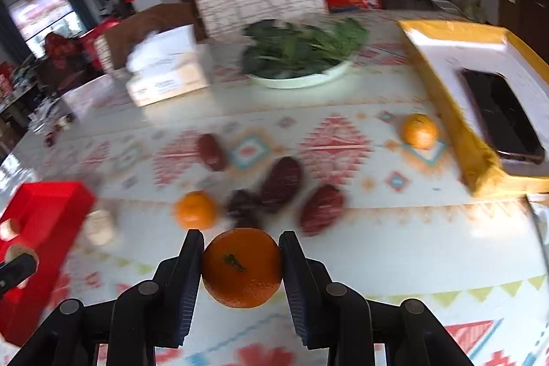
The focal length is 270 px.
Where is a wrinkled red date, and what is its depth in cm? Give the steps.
Location: (323, 206)
Edge pixels: (308, 199), (332, 223)
Span in pixels = sqrt((332 - 308)**2 + (223 - 199)**2) = 34 px
True span ~ 2.5 cm
Distance from the camera = focal length * true span / span in pixels = 270 * 2.5 / 34 = 19.9 cm
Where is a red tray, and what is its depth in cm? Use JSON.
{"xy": [50, 212], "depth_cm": 34.0}
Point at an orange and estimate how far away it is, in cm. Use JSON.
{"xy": [241, 263], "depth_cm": 10.2}
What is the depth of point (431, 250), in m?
0.150
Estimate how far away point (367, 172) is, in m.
0.217
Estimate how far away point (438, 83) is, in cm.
20.5
